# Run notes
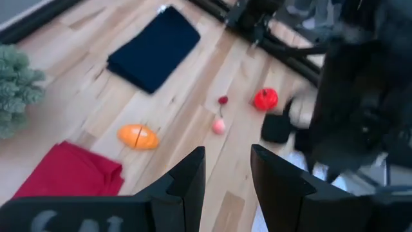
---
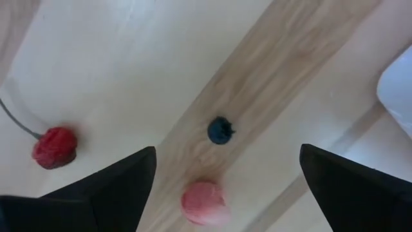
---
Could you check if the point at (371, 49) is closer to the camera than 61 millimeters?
No.
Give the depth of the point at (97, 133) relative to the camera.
122 millimeters.
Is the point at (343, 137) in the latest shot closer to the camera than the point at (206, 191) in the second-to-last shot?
Yes.
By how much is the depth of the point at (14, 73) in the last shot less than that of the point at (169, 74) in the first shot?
375 millimeters.
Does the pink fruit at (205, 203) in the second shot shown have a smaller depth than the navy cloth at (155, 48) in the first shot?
Yes.
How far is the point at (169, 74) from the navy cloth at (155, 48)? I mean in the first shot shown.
74 millimeters.
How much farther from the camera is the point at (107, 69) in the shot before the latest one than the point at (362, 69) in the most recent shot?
321 millimeters.
